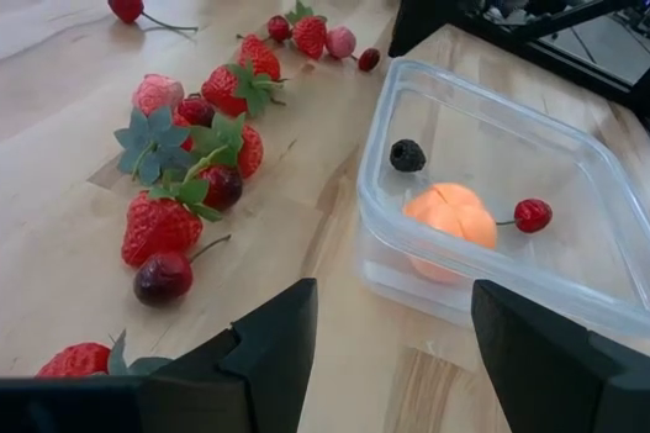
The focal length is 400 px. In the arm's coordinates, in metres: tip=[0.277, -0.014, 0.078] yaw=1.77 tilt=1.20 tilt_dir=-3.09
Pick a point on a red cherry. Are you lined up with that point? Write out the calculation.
Red cherry: at (532, 215)
Where the gripper would land if lowered straight down: (312, 414)
Gap right in the image ≈ 0.142 m
Gap up in the image ≈ 0.150 m
Image right, in the arm's axes = (cos(yaw), sin(yaw)) = (cos(1.77), sin(1.77)) = (-0.198, 0.980)
Image up, in the arm's axes = (-sin(yaw), cos(yaw)) = (-0.980, -0.198)
Move = gap right × image right + gap up × image up = 0.142 × (-0.198, 0.980) + 0.150 × (-0.980, -0.198) = (-0.175, 0.109) m
Target = tip + move = (0.277, -0.014) + (-0.175, 0.109) = (0.102, 0.095) m
Distance to move = √((-0.175)² + 0.109²) = 0.206 m
Lined up (within 0.02 m)? 0.206 ≥ 0.02, so no
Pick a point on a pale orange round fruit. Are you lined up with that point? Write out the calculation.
Pale orange round fruit: at (452, 212)
Where the gripper would land if lowered straight down: (312, 414)
Gap right in the image ≈ 0.052 m
Gap up in the image ≈ 0.091 m
Image right, in the arm's axes = (cos(yaw), sin(yaw)) = (cos(1.77), sin(1.77)) = (-0.198, 0.980)
Image up, in the arm's axes = (-sin(yaw), cos(yaw)) = (-0.980, -0.198)
Move = gap right × image right + gap up × image up = 0.052 × (-0.198, 0.980) + 0.091 × (-0.980, -0.198) = (-0.099, 0.033) m
Target = tip + move = (0.277, -0.014) + (-0.099, 0.033) = (0.178, 0.019) m
Distance to move = √((-0.099)² + 0.033²) = 0.104 m
Lined up (within 0.02 m)? 0.104 ≥ 0.02, so no
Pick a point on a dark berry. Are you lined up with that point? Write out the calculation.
Dark berry: at (407, 156)
Where the gripper would land if lowered straight down: (312, 414)
Gap right in the image ≈ 0.045 m
Gap up in the image ≈ 0.173 m
Image right, in the arm's axes = (cos(yaw), sin(yaw)) = (cos(1.77), sin(1.77)) = (-0.198, 0.980)
Image up, in the arm's axes = (-sin(yaw), cos(yaw)) = (-0.980, -0.198)
Move = gap right × image right + gap up × image up = 0.045 × (-0.198, 0.980) + 0.173 × (-0.980, -0.198) = (-0.178, 0.010) m
Target = tip + move = (0.277, -0.014) + (-0.178, 0.010) = (0.099, -0.004) m
Distance to move = √((-0.178)² + 0.010²) = 0.178 m
Lined up (within 0.02 m)? 0.178 ≥ 0.02, so no
